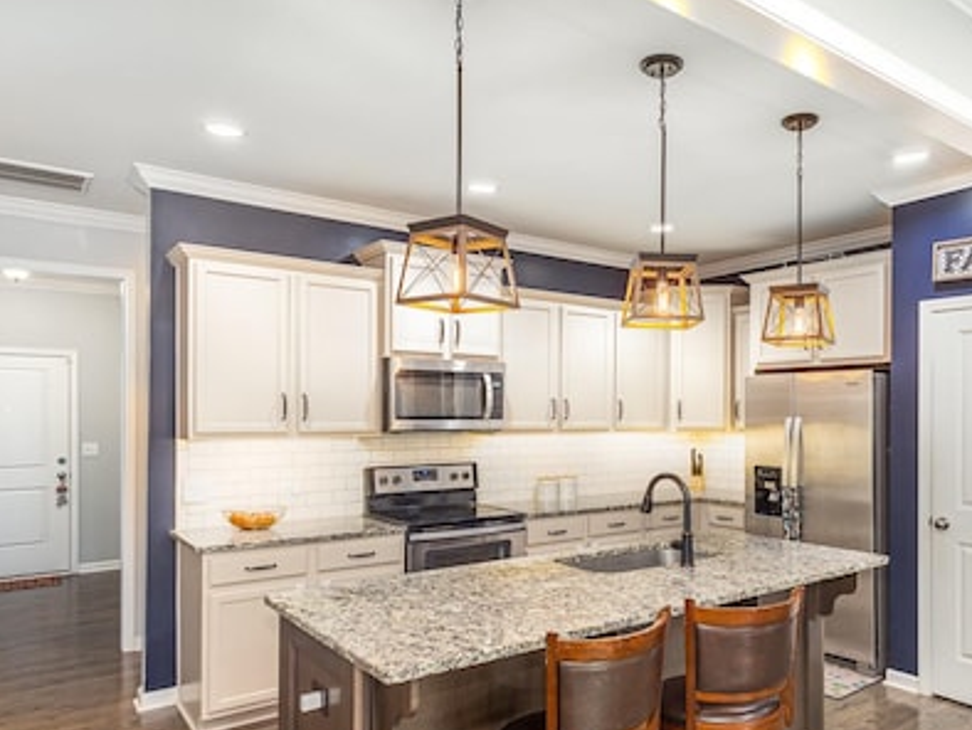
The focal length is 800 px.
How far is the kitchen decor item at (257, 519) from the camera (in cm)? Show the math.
Edges: (225, 518), (281, 517)
True size ≈ 28.7 cm
Size in pixels = √((281 − 225)² + (518 − 517)²) = 56 px
Distance from the camera = focal length × true size / size in pixels = 800 × 28.7 / 56 = 410.0 cm
